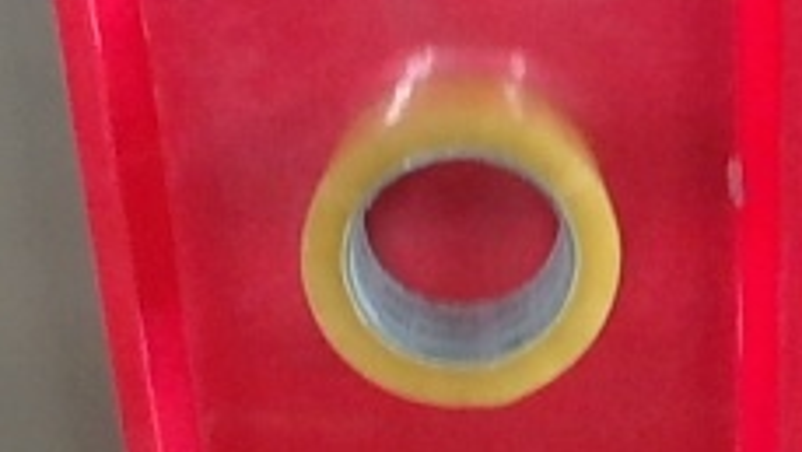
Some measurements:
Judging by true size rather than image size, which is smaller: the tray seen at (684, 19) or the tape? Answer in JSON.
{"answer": "tape"}
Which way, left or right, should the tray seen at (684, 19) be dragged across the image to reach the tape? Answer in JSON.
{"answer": "left"}
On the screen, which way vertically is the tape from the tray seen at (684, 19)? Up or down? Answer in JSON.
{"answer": "down"}
